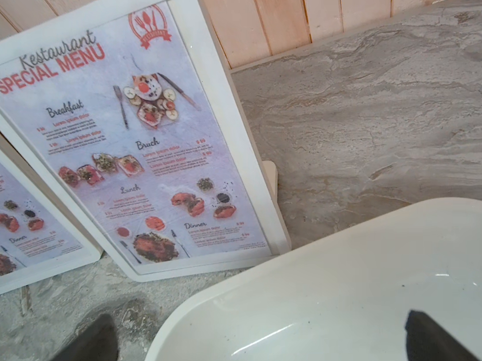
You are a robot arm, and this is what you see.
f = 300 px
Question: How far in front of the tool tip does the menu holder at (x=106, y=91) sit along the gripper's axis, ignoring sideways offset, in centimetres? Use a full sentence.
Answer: To be level with the menu holder at (x=106, y=91), the gripper must still advance 12.4 cm.

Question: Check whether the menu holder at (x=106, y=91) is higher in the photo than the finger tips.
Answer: Yes.

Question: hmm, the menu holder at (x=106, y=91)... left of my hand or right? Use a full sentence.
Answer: Compared with the jaws, the menu holder at (x=106, y=91) is off to the left.

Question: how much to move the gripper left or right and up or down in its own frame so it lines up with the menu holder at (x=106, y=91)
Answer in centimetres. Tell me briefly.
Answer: Shift 10.2 cm to the left and 4.1 cm up.

